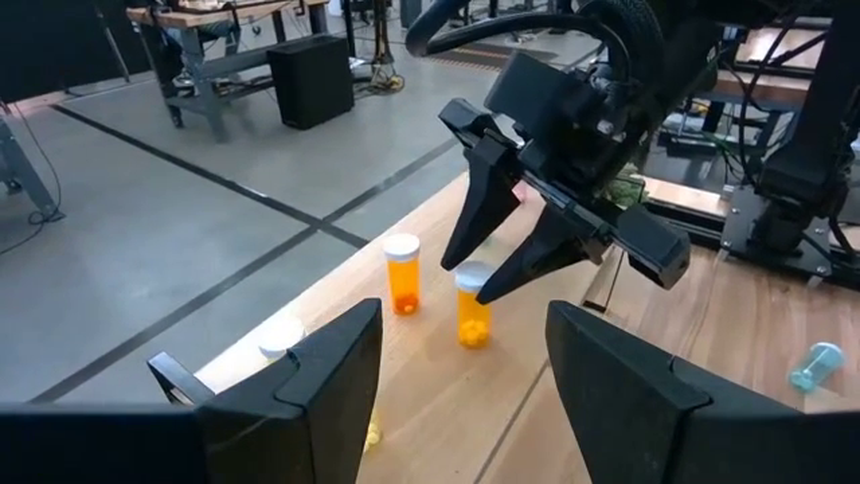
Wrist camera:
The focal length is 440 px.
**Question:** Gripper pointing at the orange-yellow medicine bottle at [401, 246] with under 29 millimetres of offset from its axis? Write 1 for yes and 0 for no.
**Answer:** 0

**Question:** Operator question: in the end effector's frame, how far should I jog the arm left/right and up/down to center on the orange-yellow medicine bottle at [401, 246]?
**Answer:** left 33 millimetres; down 51 millimetres

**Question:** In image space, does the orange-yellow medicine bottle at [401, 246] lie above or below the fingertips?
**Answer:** above

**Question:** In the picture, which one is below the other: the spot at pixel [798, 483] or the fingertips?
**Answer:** the spot at pixel [798, 483]

